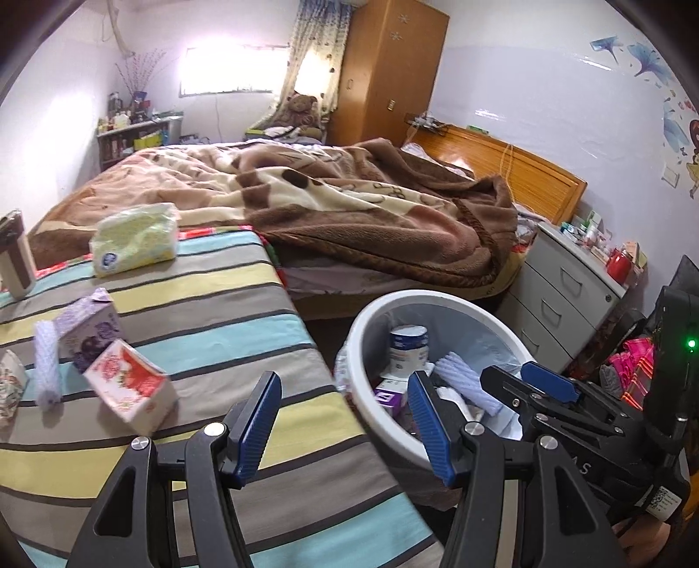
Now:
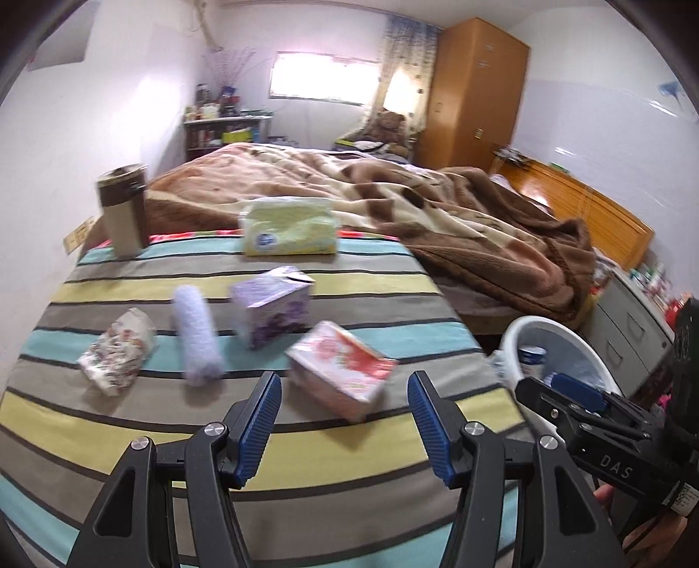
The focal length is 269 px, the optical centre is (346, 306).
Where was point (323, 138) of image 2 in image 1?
[235, 130]
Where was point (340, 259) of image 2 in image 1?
[177, 263]
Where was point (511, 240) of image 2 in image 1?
[413, 206]
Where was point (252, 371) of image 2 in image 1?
[80, 393]
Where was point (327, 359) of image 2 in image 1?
[110, 379]
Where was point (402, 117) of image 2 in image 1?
[314, 98]
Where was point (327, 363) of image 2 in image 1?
[109, 382]
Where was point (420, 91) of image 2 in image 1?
[331, 70]
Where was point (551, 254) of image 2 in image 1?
[463, 216]
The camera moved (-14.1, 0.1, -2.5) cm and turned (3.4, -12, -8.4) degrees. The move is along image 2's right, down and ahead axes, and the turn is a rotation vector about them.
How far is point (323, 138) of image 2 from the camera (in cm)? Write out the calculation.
Match in image 1: (235, 130)
Lens distortion: too large to triangulate
Depth ≈ 223.3 cm
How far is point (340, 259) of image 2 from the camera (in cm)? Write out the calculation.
Match in image 1: (177, 263)
Lens distortion: too large to triangulate
Depth ≈ 37.9 cm
